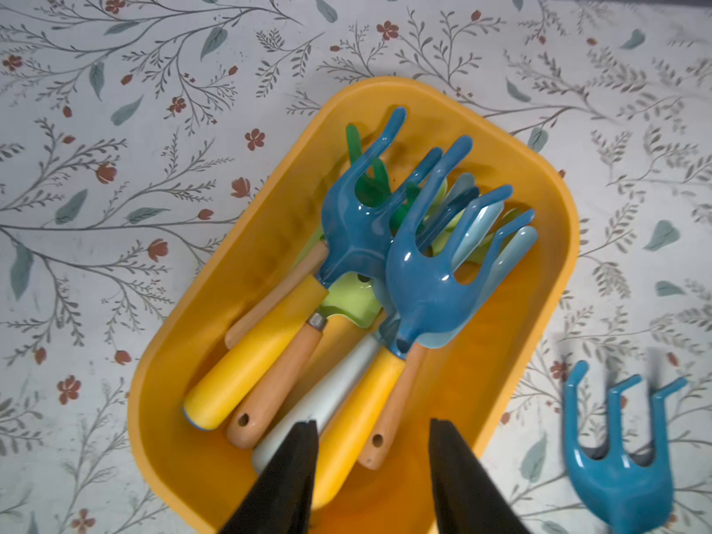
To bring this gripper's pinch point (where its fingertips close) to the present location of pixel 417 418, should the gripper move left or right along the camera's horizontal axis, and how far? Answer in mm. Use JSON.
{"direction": "right", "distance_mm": 38}

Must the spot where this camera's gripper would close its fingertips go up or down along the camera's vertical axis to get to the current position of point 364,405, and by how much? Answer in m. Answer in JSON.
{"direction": "down", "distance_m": 0.025}

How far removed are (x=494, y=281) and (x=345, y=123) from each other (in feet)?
0.428

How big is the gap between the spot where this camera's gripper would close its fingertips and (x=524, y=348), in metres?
0.099

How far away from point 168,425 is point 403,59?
0.975 ft

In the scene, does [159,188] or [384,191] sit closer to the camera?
[384,191]

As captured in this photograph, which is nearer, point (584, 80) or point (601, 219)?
point (601, 219)

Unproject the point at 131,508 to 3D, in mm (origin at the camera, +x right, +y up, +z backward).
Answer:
(-146, -147, -201)

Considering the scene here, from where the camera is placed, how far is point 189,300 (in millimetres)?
157

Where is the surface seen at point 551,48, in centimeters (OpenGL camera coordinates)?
(17.1, 17.9, -25.5)

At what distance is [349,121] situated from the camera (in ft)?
0.623

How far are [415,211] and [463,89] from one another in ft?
0.489

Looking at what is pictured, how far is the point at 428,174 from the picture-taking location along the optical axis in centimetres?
18.4

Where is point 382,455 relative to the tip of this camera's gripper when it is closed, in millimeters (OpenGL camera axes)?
(12, -56, -85)

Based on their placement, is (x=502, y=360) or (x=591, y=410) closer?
(x=502, y=360)

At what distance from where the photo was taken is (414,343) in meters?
0.187

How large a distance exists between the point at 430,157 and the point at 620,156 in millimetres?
180

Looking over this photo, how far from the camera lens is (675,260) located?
222 mm

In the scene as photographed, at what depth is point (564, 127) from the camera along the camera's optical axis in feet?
0.794

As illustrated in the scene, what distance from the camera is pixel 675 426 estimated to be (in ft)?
0.664

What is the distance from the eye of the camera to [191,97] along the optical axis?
252 millimetres

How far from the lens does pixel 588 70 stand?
9.85 inches

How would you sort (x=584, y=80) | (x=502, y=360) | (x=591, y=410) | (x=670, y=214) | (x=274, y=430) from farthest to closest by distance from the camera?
(x=584, y=80)
(x=670, y=214)
(x=591, y=410)
(x=274, y=430)
(x=502, y=360)

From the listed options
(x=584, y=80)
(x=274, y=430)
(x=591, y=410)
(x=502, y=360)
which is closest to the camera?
(x=502, y=360)

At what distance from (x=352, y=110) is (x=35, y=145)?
0.846 ft

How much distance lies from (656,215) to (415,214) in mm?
214

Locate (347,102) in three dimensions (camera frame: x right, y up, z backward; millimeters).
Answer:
(-5, 91, -178)
